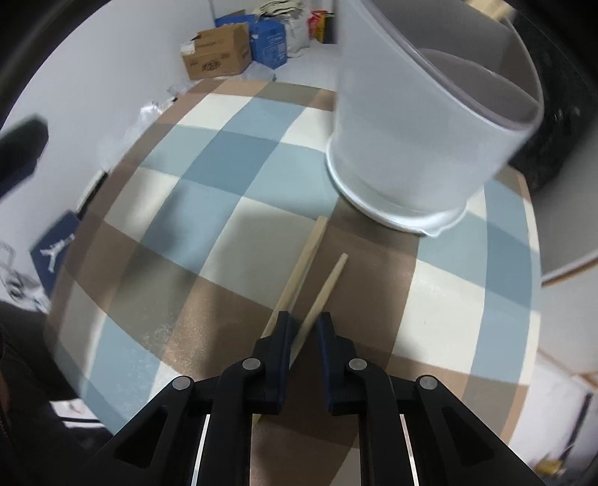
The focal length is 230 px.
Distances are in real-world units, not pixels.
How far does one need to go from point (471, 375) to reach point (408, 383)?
3.50 inches

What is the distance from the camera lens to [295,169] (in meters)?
0.16

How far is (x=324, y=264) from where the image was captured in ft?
0.45

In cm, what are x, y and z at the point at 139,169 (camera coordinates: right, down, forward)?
(-15.8, -8.6, 16.2)

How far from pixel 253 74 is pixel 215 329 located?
3.498ft

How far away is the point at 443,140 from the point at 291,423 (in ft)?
0.50

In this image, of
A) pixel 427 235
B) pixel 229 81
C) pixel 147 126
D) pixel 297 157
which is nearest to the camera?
pixel 427 235

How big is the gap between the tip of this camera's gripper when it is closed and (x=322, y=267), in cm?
3.4

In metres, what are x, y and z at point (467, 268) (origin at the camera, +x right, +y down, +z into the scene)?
(0.115, 0.006, 0.135)

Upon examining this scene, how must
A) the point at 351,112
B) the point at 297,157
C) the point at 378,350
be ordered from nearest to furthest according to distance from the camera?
the point at 351,112 → the point at 378,350 → the point at 297,157

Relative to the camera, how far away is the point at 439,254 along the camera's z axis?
138 mm

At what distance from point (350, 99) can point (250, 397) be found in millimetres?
130

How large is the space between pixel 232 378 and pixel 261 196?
0.12 m

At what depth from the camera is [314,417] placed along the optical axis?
0.344 ft

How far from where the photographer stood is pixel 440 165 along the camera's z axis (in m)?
0.08

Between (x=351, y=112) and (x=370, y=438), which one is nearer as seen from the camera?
(x=370, y=438)

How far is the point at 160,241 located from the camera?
0.456 feet

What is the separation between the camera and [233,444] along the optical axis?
0.139ft

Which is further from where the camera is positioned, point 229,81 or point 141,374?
point 229,81

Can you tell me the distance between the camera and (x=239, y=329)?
4.79 inches

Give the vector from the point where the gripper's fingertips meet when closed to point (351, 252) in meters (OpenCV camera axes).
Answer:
(0.027, -0.041, 0.009)

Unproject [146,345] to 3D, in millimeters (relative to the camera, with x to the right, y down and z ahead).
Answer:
(-103, 55, 114)

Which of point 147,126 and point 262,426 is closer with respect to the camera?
point 262,426

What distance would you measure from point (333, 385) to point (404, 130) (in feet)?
0.34

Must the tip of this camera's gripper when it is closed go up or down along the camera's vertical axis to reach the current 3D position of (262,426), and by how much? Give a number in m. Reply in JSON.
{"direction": "down", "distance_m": 0.056}

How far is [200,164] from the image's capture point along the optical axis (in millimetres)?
162

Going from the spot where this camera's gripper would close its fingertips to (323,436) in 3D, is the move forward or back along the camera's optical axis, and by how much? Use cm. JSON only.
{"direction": "back", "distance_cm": 2.9}
